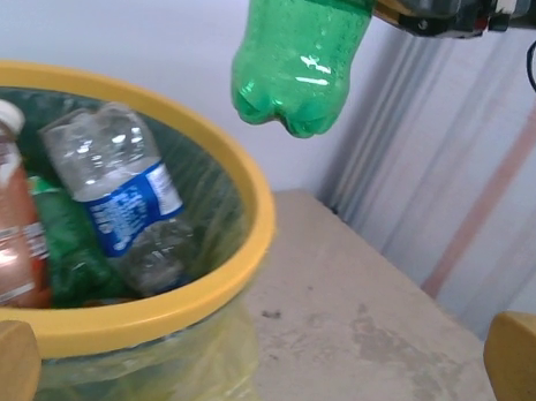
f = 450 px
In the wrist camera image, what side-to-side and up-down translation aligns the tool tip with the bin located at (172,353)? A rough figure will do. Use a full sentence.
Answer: Lining up the fingers on the bin means moving them 2 inches left and 4 inches down.
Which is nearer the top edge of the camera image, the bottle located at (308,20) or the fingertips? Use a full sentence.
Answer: The bottle located at (308,20) is nearer the top of the camera image than the fingertips.
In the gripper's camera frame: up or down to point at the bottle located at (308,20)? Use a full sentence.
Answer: In the wrist camera frame, the gripper points at the bottle located at (308,20) by going up.
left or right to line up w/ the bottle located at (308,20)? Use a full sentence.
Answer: With the gripper as reference, the bottle located at (308,20) sits to the right.
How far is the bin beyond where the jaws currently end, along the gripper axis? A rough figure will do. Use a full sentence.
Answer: Only counting the approach direction, the bin is forward of the fingertip plane by 3 inches.
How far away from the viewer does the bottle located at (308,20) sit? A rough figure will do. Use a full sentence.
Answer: The range from the camera to the bottle located at (308,20) is 8 inches.
